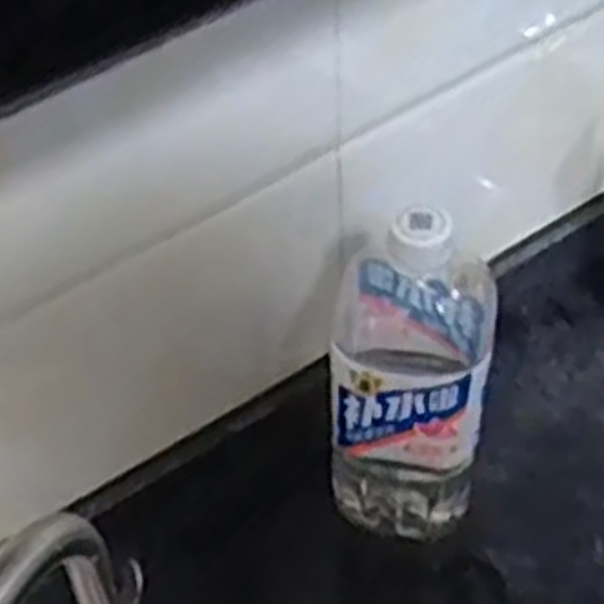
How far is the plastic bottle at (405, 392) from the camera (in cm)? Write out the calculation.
Endpoints: (430, 207), (383, 534)
Real span ≈ 17.8 cm
Apparent span = √((430 − 383)² + (534 − 207)²) = 330 px
Focal length ≈ 1110 px
Depth = focal length × real span / apparent span = 1110 × 17.8 / 330 = 59.9 cm
